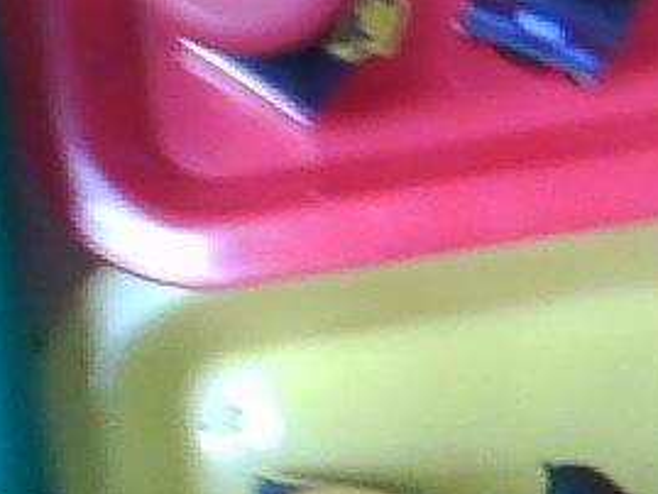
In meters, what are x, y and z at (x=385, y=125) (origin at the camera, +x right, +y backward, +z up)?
(0.012, -0.257, 0.026)

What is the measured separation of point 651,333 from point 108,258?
0.377 feet

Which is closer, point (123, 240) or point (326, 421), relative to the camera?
point (123, 240)

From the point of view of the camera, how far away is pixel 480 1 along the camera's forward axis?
0.231 metres

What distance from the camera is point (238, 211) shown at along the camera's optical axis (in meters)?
0.233

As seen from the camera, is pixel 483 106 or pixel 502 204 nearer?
pixel 502 204

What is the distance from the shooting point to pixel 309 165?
0.842 ft

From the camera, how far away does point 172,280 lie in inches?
8.90

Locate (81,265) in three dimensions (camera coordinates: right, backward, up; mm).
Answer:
(-48, -230, -4)

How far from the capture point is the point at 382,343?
257 mm

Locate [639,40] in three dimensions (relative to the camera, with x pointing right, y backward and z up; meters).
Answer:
(0.065, -0.260, 0.044)

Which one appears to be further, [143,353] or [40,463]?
[143,353]

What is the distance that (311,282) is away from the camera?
9.63 inches

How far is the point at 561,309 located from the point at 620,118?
0.042 m

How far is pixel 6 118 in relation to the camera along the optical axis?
20.1cm

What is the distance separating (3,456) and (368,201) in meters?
0.082

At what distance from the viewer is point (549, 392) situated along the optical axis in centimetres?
25.7

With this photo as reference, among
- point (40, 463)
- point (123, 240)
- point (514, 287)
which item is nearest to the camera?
point (40, 463)

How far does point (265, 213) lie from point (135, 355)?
3.7cm

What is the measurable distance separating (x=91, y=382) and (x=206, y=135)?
2.39 inches

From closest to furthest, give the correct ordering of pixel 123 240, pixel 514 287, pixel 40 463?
pixel 40 463
pixel 123 240
pixel 514 287

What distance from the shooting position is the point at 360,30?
0.721ft

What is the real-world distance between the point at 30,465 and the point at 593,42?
0.127 metres
